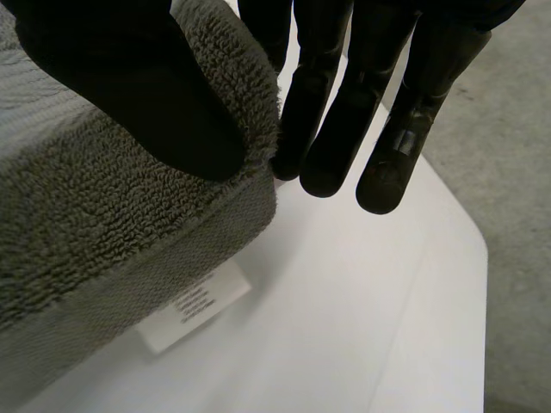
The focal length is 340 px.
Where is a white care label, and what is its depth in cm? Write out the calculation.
Location: (222, 286)
Edges: (145, 341), (242, 272)
Apparent size = sqrt((242 - 145)^2 + (341 - 272)^2) = 119 px
True size: about 6.7 cm
Depth = focal length * true size / apparent size = 340 * 6.7 / 119 = 19.1 cm
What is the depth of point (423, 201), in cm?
47.5
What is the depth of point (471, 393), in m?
0.325
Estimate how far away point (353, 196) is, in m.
0.352
